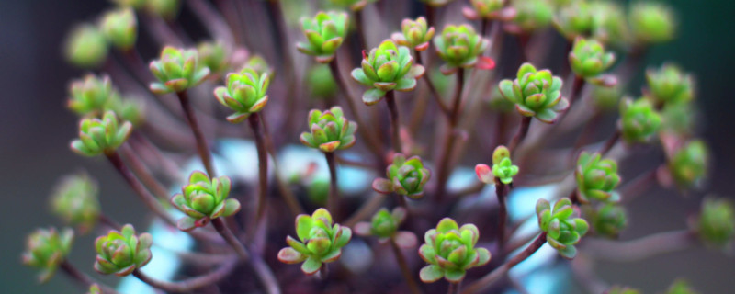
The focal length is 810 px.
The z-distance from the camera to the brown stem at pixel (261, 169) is 18.6 centimetres.
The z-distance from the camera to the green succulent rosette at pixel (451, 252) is 16.1 centimetres.
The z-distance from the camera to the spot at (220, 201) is 16.9 centimetres.
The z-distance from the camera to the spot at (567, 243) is 16.5 centimetres.
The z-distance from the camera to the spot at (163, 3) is 24.4 centimetres.
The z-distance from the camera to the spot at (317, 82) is 24.0 centimetres.
